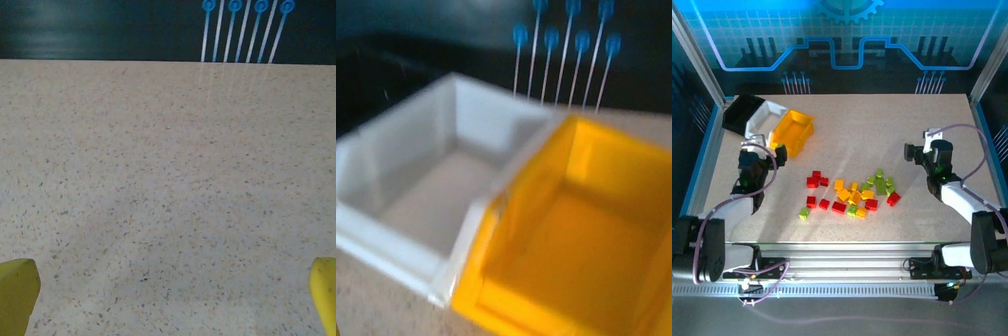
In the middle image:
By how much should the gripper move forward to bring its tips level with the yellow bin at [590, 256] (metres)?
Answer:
around 0.181 m
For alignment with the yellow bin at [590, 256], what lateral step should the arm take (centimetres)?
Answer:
5.8 cm to the right
